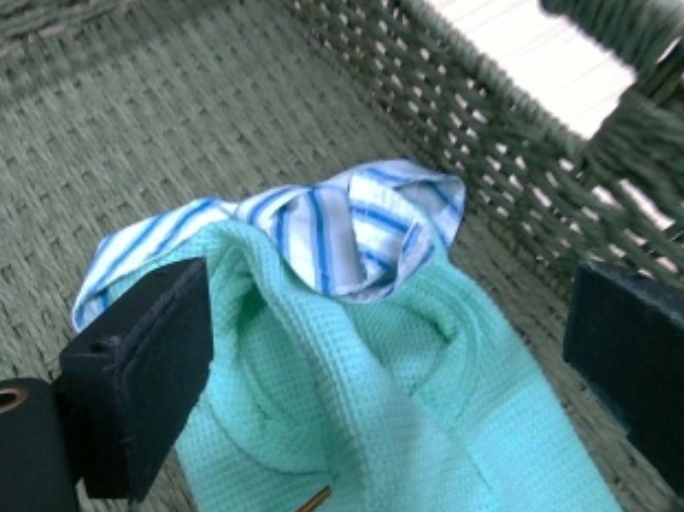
> the camera and the surface at 306,288 less than 20 centimetres apart? (Y/N)
Y
> Estimate the camera's range to the surface at 23,288. Report lengths in centimeters.
19.2 centimetres
> Tell me which of the surface at 1,396 and the surface at 544,247 is more distant from the lens.
the surface at 544,247
